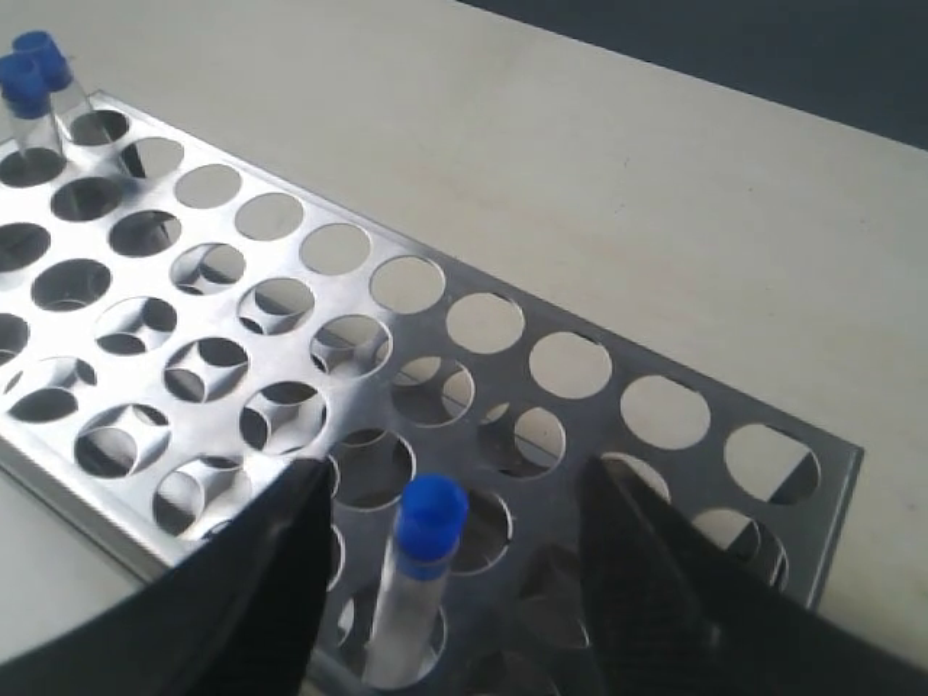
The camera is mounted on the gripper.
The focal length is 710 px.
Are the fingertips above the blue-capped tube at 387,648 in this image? yes
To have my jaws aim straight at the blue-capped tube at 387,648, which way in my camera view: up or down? down
